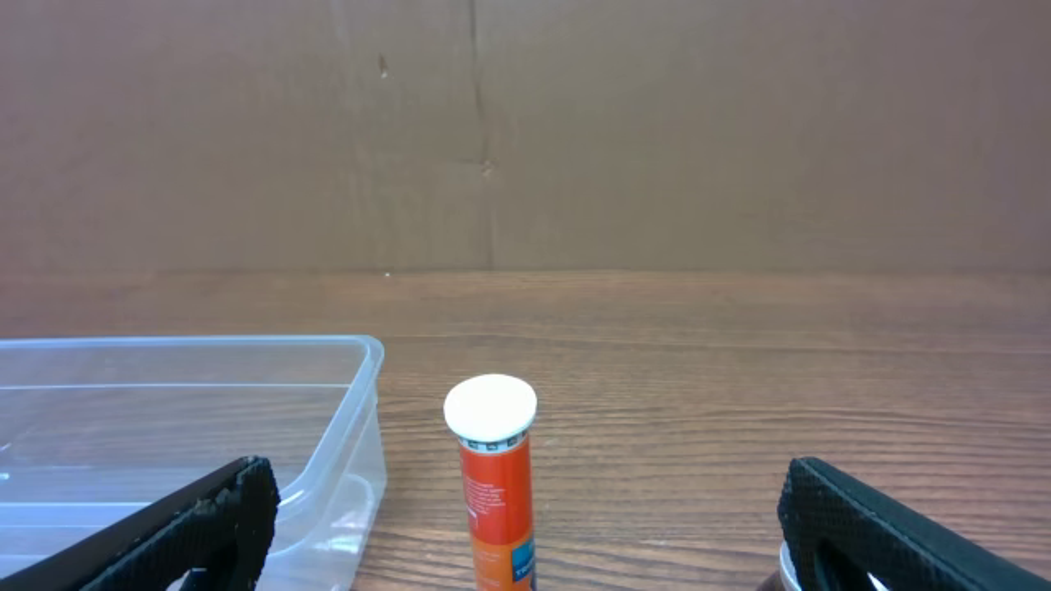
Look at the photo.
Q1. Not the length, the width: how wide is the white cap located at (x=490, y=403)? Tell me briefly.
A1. Best guess: 0.034 m.

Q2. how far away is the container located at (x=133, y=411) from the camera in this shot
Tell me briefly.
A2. Roughly 0.364 m.

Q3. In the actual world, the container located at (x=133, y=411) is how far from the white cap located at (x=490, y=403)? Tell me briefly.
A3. 0.307 m

